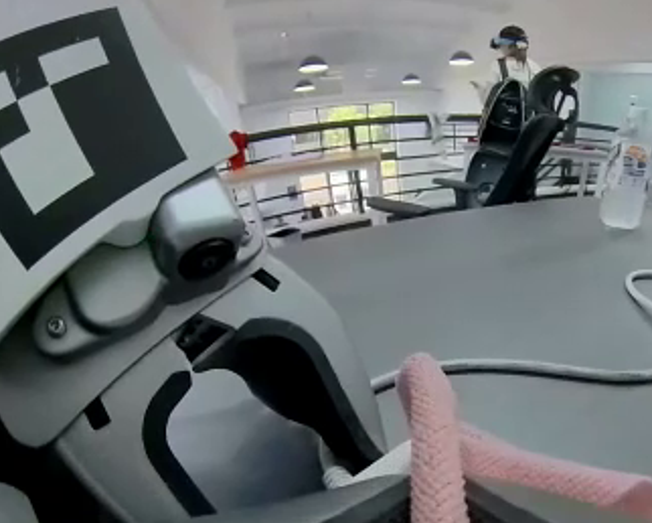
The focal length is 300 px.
Is the distance from the camera to pixel (606, 317) greater than the distance to pixel (333, 499)?
1) Yes
2) No
1) Yes
how far away is pixel (606, 317) from pixel (333, 499)
1) 0.26 metres
2) 0.14 metres
3) 0.07 metres
4) 0.04 metres
1) 0.26 metres
How far is pixel (239, 260) from me, looking through this camera?
1) 0.25 metres
2) 0.12 metres
3) 0.06 metres
2) 0.12 metres
the depth at pixel (403, 207)?
1) 2.07 metres
2) 1.04 metres
2) 1.04 metres
Check if pixel (551, 386) is closer to camera than pixel (331, 471).
1) Yes
2) No
2) No
Along the viewing direction, how far away is pixel (353, 424)?
1) 0.08 metres
2) 0.06 metres
3) 0.12 metres
4) 0.04 metres
3) 0.12 metres
need distance pixel (403, 207) to pixel (239, 260)
1) 1.98 metres
2) 0.98 metres
3) 4.01 metres
4) 0.49 metres
2) 0.98 metres
Give an estimate of the distance between pixel (331, 471) and pixel (551, 386).
1) 1.01 metres
2) 0.14 metres
3) 0.27 metres
4) 0.53 metres
2) 0.14 metres
